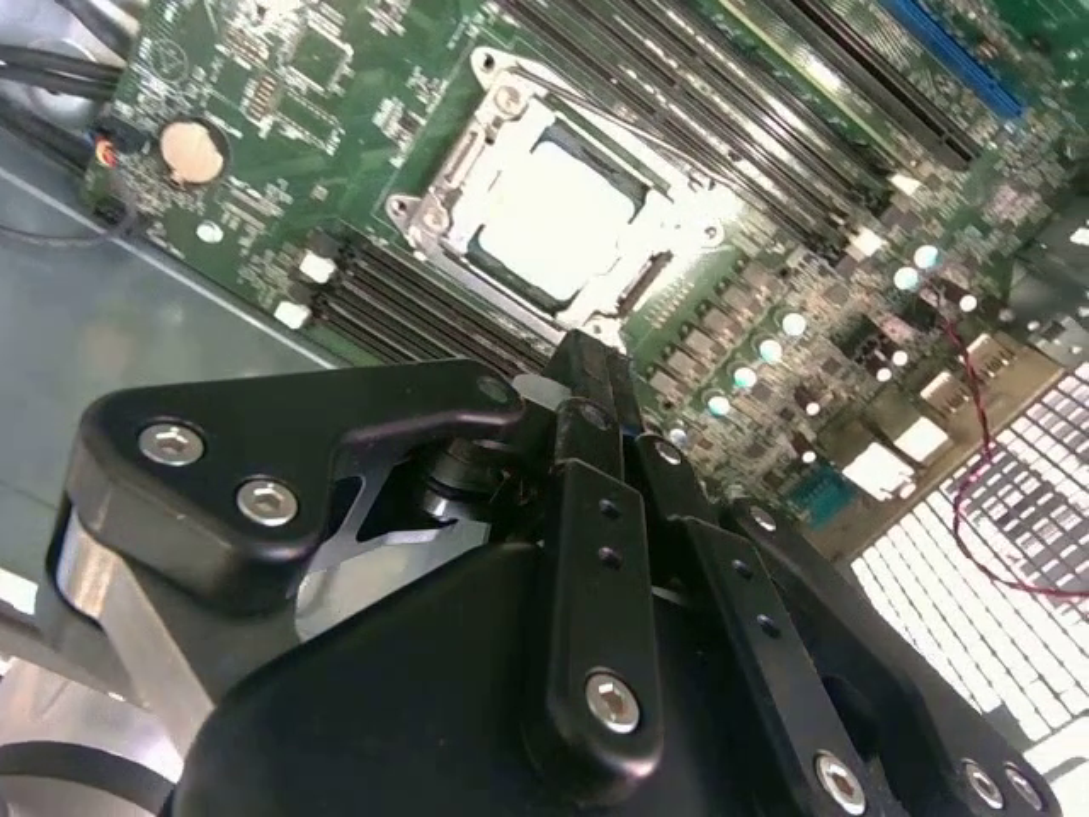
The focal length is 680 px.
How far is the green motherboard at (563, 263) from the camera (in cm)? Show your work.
Actual size ≈ 30.6 cm
Edges: (186, 263), (1016, 263)
Apparent size = 1016 - 186 = 830 px
Distance from the camera = focal length * actual size / apparent size = 680 * 30.6 / 830 = 25.1 cm
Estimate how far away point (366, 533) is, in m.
0.103
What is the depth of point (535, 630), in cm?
7.2
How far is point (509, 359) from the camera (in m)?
0.264
